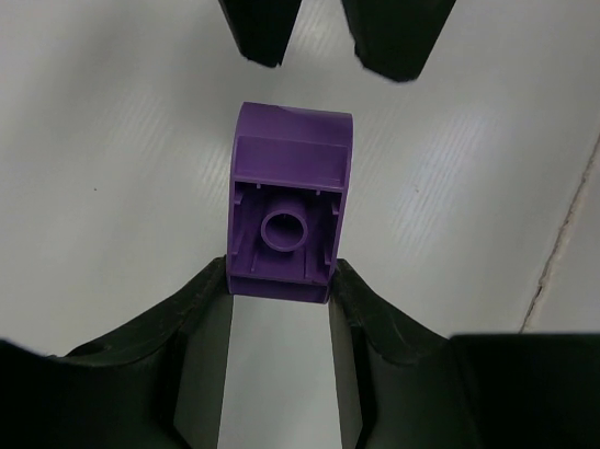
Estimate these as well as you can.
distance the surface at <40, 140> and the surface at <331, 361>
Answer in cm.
~25.3 centimeters

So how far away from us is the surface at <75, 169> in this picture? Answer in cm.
~28.8 centimeters

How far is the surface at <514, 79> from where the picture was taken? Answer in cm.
~33.2 centimeters

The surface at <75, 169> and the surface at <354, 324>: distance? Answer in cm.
~26.4 centimeters

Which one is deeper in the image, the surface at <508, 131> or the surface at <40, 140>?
the surface at <508, 131>

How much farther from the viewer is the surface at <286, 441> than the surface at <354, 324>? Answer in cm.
~22.1 centimeters

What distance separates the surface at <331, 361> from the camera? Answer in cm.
~31.3 centimeters

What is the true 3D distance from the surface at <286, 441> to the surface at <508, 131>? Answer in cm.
~28.6 centimeters

